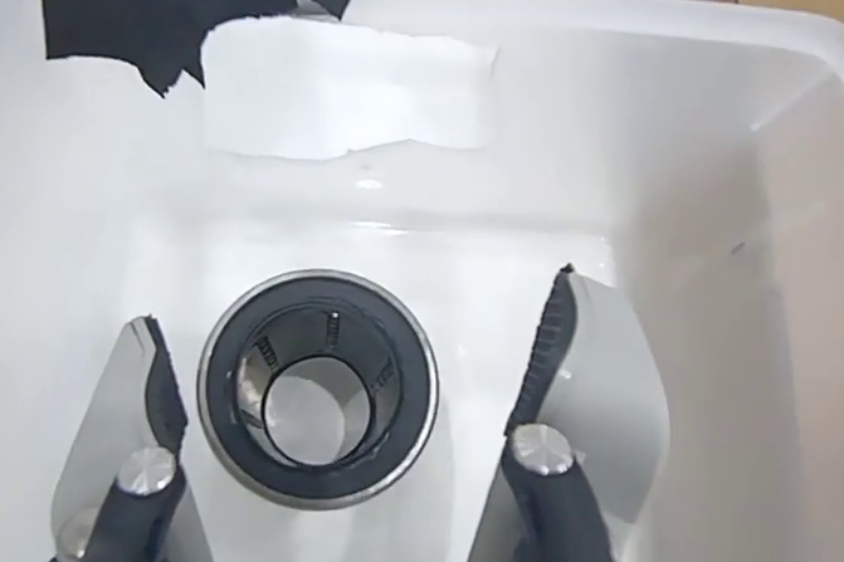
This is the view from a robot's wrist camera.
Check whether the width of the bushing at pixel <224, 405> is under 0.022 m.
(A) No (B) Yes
(A)

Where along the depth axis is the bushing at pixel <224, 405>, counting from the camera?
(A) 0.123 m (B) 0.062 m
(A)

